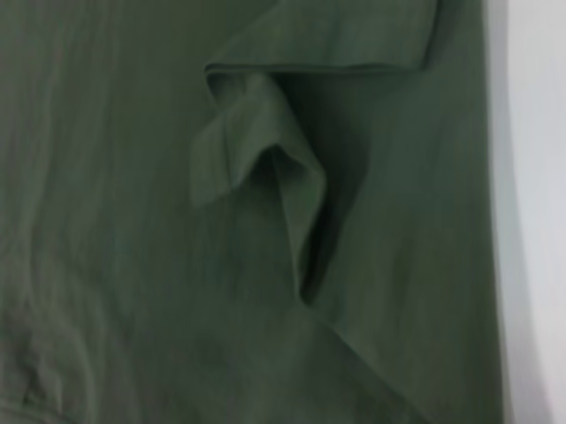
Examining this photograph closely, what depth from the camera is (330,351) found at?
0.221 meters

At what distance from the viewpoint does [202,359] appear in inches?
9.72

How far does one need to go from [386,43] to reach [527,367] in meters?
0.138

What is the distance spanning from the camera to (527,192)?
0.197 m

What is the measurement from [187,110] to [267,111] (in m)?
0.057

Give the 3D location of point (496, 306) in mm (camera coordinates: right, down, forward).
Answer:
(75, 34, 196)

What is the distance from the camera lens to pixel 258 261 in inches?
9.57

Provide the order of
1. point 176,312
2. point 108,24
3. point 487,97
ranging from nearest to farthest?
1. point 487,97
2. point 176,312
3. point 108,24

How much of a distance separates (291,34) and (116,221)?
0.131m

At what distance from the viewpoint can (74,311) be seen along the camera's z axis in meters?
0.283

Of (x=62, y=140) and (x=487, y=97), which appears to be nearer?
(x=487, y=97)

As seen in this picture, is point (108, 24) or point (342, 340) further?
point (108, 24)

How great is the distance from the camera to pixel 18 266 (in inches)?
12.11

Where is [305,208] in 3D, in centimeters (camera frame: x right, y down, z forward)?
(0.7, -0.2, 22.9)

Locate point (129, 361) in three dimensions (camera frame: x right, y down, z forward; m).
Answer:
(-0.077, 0.073, 0.263)

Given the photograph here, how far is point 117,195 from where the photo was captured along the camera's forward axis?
0.935 feet

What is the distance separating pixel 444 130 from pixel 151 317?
16.1 cm

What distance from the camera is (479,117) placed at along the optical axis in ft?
0.686

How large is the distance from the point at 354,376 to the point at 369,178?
0.081 metres

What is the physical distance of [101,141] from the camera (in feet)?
0.972

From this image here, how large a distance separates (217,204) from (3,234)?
14.8cm

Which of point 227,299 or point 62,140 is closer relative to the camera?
point 227,299

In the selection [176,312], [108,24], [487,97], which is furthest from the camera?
[108,24]
